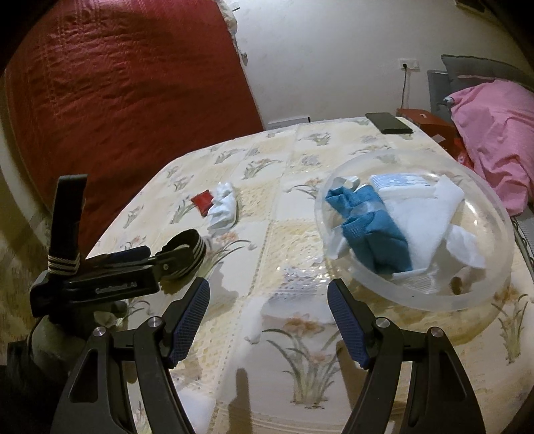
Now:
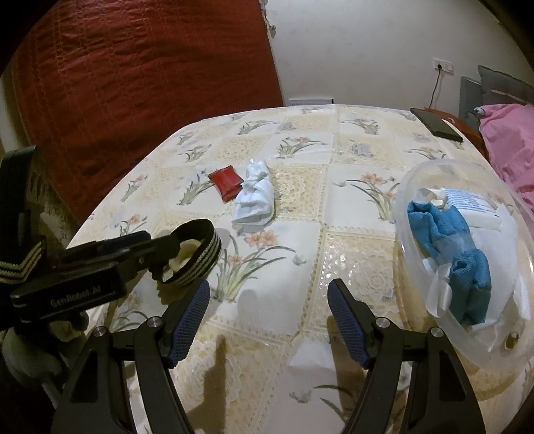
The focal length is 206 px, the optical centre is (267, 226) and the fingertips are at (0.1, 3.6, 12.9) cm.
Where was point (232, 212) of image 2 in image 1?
[208, 222]
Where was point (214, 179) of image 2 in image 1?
[196, 202]
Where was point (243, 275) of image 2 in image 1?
[214, 262]
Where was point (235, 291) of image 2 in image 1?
[209, 273]
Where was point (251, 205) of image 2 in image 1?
[218, 214]
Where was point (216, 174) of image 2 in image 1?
[196, 197]
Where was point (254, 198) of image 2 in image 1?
[220, 209]
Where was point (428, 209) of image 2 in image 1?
[341, 192]
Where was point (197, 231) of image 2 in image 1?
[187, 239]
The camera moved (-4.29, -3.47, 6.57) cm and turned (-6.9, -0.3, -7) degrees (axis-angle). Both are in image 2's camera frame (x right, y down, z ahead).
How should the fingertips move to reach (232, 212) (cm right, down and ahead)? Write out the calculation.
Same point in image 1: (208, 222)
Lens distortion: too large to triangulate
Depth by eye: about 22.4 cm
Right of the camera = (x - centre x) * depth / focal length = (232 - 267) * 22.4 / 206 = -3.8 cm
Down from the camera = (y - centre y) * depth / focal length = (212 - 226) * 22.4 / 206 = -1.5 cm
Offset = (right, down, depth) - fingertips = (-3.8, -1.5, 22.4) - (0.1, 3.6, 12.9) = (-3.9, -5.1, 9.5) cm
Between the fingers? no
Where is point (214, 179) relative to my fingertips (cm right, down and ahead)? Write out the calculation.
Same point in image 1: (196, 202)
Lens distortion: too large to triangulate
Depth by eye: about 26.8 cm
Right of the camera: about -7.1 cm
Down from the camera: about -6.3 cm
Offset = (right, down, depth) - fingertips = (-7.1, -6.3, 26.8) - (0.1, 3.6, 12.9) = (-7.2, -9.9, 13.9) cm
Between the fingers? no
